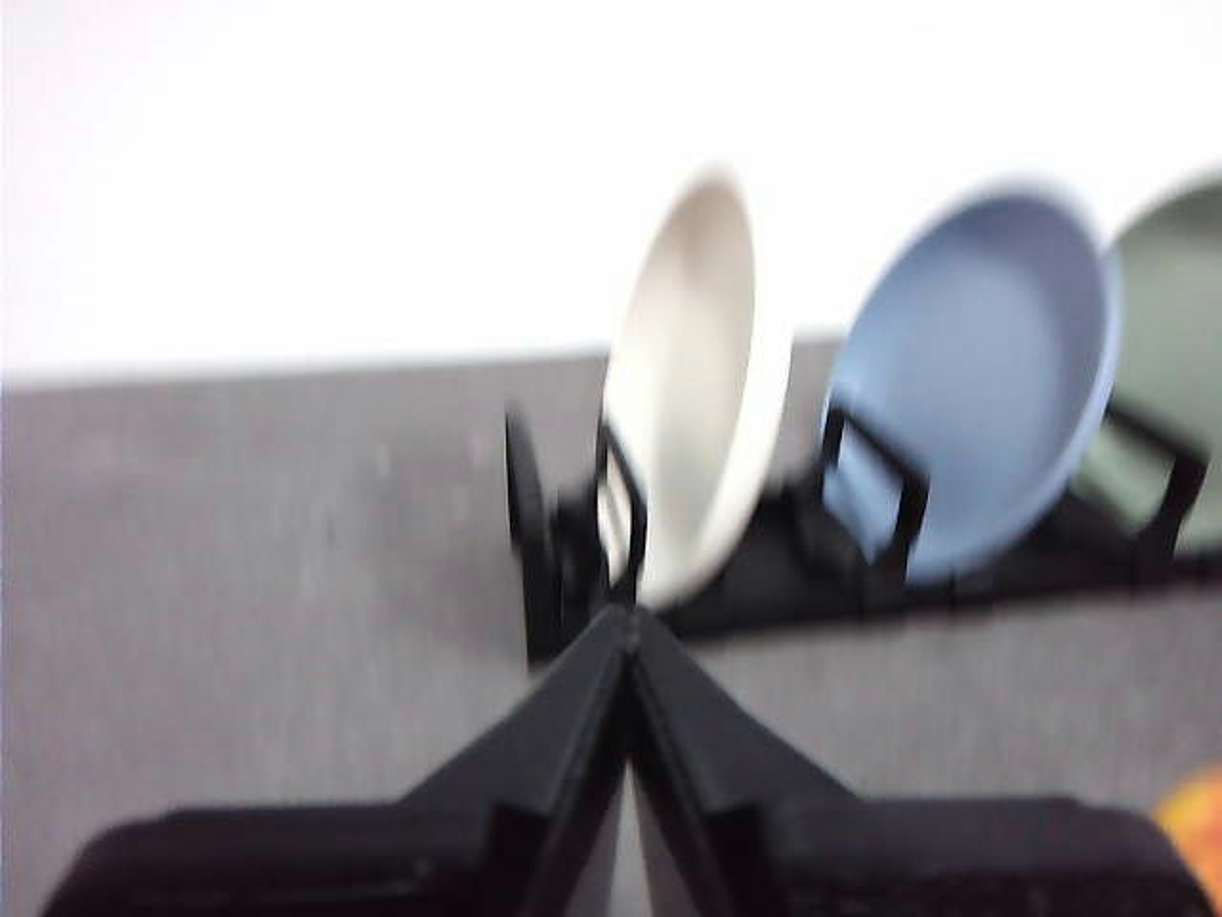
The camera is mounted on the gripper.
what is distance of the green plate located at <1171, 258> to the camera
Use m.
about 0.508 meters
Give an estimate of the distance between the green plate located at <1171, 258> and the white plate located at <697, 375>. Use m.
about 0.297 meters
